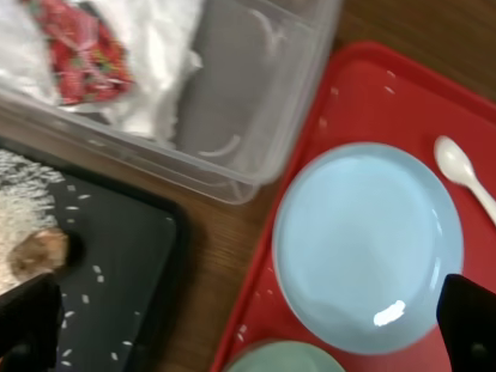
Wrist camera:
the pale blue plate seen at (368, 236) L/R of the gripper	Right
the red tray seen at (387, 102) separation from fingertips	33.3 centimetres
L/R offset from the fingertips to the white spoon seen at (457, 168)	20.2 centimetres to the right
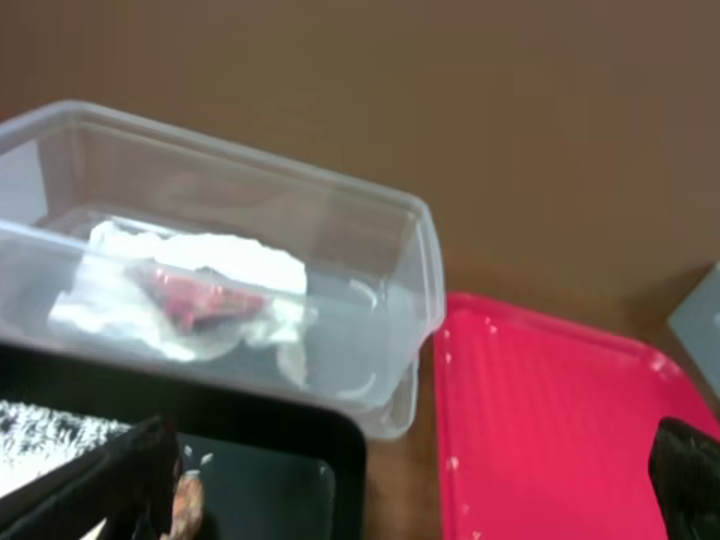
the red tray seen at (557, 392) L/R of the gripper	Right
